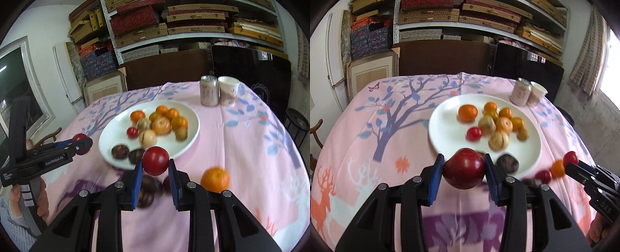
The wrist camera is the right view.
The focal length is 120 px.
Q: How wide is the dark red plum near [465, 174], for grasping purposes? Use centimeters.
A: 4.0
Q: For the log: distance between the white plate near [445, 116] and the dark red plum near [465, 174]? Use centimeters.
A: 20.1
